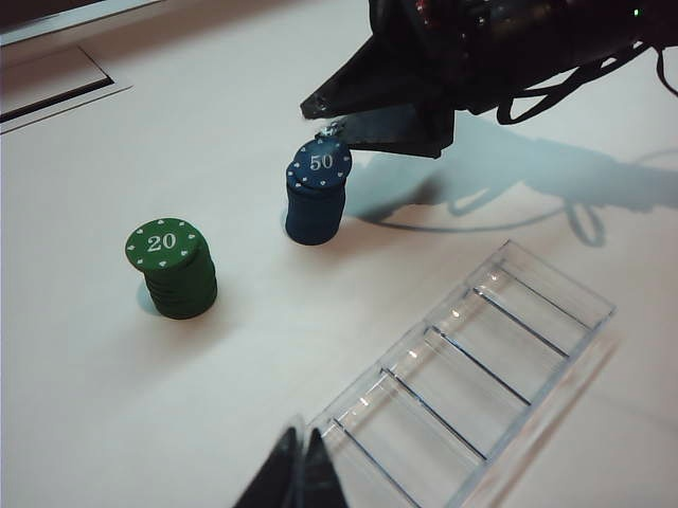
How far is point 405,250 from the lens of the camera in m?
0.336

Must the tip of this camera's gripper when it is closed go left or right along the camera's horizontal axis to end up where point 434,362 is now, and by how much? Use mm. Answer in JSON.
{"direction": "right", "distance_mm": 60}

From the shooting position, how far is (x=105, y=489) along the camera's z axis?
0.231 metres

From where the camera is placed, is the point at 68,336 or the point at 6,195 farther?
the point at 6,195

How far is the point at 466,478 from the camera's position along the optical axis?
0.238 meters

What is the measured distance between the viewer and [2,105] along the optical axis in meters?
0.432

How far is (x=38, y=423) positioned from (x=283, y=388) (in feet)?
0.415

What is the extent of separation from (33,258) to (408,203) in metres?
0.262

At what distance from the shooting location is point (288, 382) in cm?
26.9

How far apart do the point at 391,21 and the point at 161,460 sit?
10.20 inches

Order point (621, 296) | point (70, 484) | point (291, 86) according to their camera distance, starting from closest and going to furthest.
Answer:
point (70, 484), point (621, 296), point (291, 86)

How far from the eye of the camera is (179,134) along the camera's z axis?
1.354ft

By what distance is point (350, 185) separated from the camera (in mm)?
378

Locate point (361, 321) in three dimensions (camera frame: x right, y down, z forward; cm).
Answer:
(0.8, 4.1, 29.7)

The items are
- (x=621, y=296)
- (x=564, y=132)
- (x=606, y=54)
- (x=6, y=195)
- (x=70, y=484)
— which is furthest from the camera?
(x=564, y=132)

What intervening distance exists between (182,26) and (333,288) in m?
0.393

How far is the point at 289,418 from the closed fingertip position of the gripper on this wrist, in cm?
17.0

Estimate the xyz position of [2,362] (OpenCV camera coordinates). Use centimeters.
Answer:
(-19.5, 6.1, 27.2)

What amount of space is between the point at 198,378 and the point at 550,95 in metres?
0.273

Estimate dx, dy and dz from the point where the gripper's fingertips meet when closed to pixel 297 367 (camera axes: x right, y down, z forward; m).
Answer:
(-0.020, 0.027, 0.180)

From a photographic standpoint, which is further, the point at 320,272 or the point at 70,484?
the point at 320,272

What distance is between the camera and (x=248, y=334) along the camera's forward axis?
0.945 ft

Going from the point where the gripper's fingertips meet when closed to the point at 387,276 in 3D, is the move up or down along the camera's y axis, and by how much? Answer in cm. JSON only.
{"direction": "up", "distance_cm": 2.4}

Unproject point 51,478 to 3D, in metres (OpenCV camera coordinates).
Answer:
(-0.144, 0.109, 0.233)

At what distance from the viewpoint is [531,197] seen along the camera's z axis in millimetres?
375

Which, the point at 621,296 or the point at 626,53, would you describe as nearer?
the point at 626,53

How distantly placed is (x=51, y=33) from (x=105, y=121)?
19.0 centimetres
